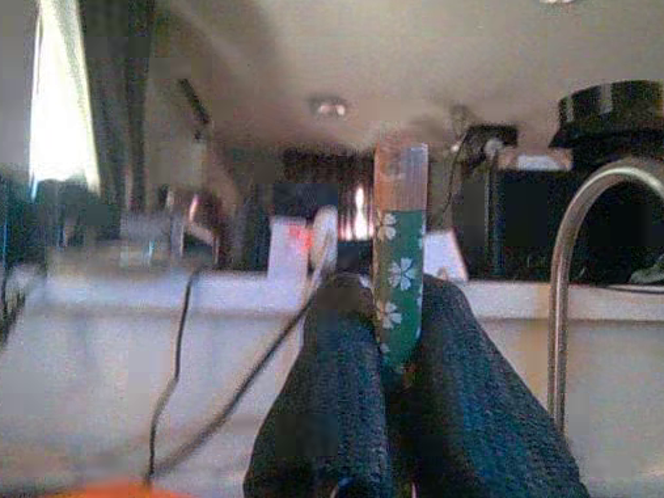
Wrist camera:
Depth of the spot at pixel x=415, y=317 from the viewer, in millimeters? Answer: 76 millimeters, roughly.
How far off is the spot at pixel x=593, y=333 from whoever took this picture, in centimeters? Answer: Roughly 55 centimeters.
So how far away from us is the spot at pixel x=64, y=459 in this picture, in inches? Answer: Looks like 19 inches.
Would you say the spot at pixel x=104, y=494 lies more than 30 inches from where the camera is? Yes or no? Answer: No
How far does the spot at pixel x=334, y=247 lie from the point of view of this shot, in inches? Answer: Close to 21 inches.
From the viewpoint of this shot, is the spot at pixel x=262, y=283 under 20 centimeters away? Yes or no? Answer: No
